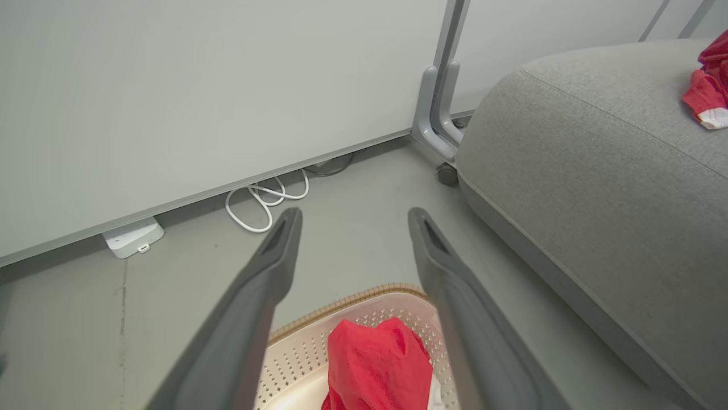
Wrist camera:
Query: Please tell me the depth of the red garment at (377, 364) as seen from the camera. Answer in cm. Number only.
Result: 28.9
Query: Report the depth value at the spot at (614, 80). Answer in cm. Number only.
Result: 36.8
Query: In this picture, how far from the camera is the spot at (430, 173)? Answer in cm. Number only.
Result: 76.0
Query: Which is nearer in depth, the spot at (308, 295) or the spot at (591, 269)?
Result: spot at (591, 269)
